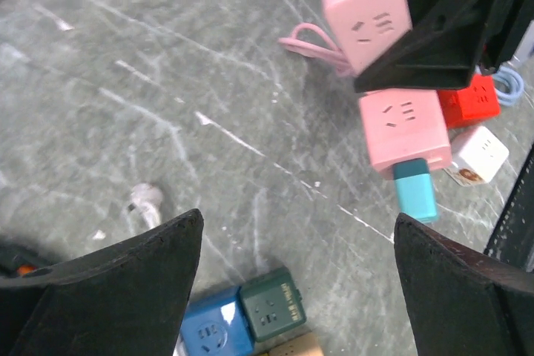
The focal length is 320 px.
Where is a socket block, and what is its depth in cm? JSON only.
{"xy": [269, 293], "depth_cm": 33.1}
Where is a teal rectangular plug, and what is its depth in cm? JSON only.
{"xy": [411, 173], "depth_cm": 24.0}
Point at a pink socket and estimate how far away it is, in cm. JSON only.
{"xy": [400, 111], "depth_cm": 24.5}
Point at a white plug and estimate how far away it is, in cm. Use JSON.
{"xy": [479, 151], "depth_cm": 40.9}
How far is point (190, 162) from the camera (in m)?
0.388
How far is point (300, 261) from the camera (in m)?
0.400
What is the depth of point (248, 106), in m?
0.412
